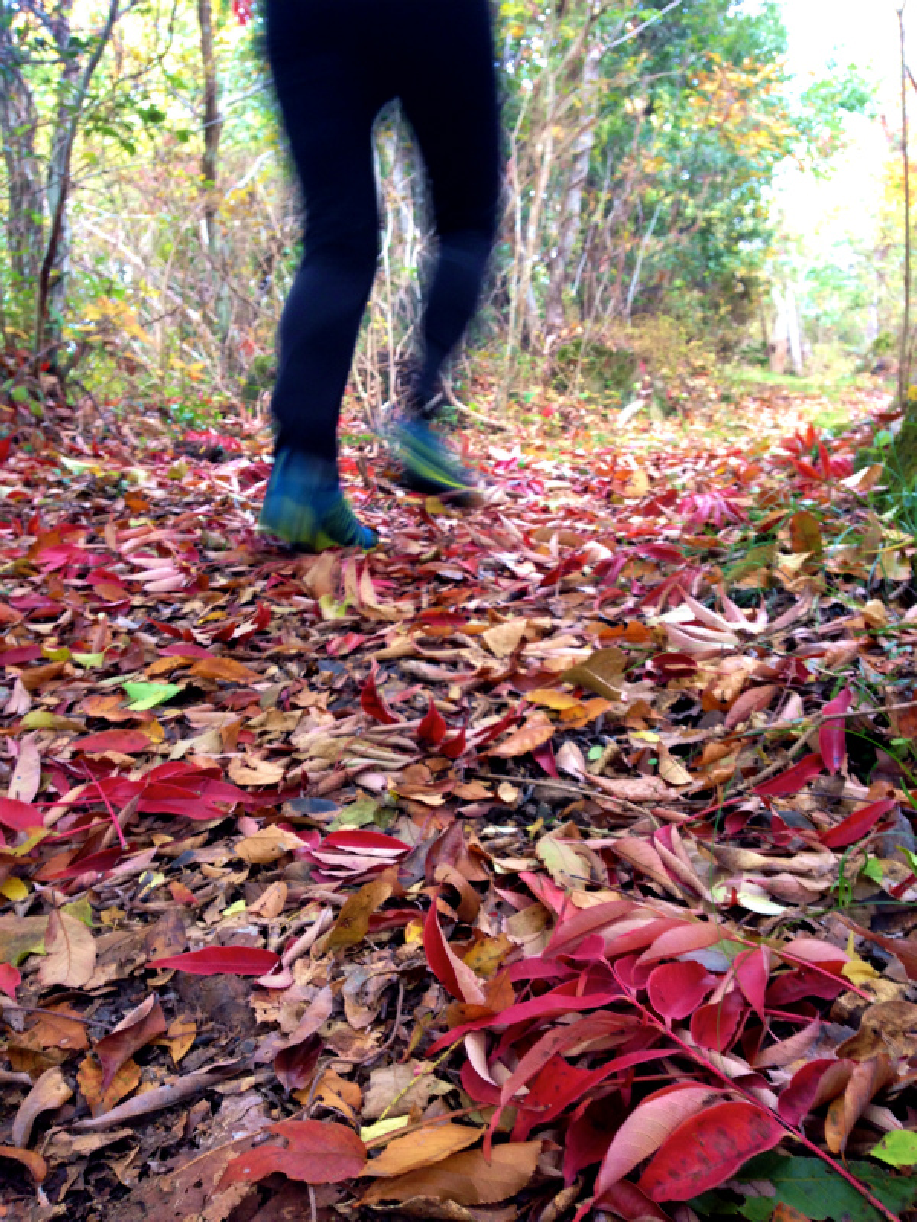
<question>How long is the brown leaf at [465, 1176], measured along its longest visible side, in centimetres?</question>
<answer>8 centimetres.</answer>
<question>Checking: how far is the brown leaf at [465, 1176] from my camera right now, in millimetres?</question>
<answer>473 millimetres.</answer>
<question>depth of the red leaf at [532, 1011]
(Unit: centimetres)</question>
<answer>52 centimetres.</answer>
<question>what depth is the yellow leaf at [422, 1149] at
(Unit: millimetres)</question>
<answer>480 millimetres.</answer>
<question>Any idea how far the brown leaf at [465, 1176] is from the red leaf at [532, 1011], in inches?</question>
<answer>3 inches.</answer>
